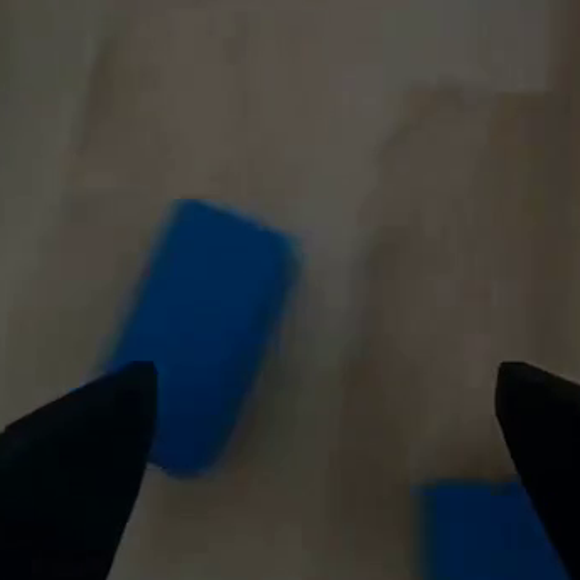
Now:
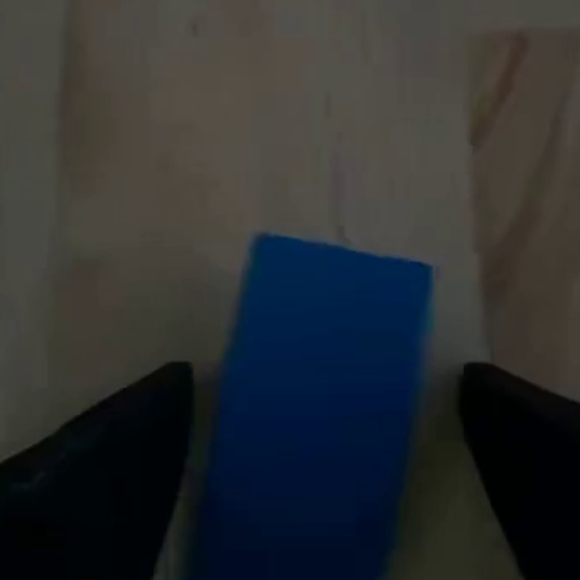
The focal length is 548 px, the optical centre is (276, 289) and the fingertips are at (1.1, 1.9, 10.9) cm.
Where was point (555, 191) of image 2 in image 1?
[434, 204]
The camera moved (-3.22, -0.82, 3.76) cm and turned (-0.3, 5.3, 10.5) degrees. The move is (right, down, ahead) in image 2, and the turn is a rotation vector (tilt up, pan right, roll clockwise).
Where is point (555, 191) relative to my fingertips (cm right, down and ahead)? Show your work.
Match in image 1: (434, 204)
Lens distortion: small
Without the rotation = (434, 204) rotated by (0.3, -5.3, -10.5) degrees = (363, 181)
Disparity in x = 363 − 555 = -192 px
Pixels from centre = 363 − 276 = 87 px
Depth = (focal length × move right − pixels from centre × move ahead) ÷ disparity = (548 × (-3.22) − 87 × 3.76) ÷ (-192) = (-1764.56 − 327.12) ÷ (-192) = -2091.68 ÷ (-192) = 10.9 cm
Right of the camera = (x − centre x) × depth ÷ focal length = (555 − 276) × 10.9 ÷ 548 = 5.5 cm
Down from the camera = (y − centre y) × depth ÷ focal length = (191 − 289) × 10.9 ÷ 548 = -1.9 cm
From the fingertips = (right, down, depth) − fingertips = (5.5, -1.9, 10.9) − (1.1, 1.9, 10.9) = (4.4, -3.8, 0.0) cm
Between the fingers? no
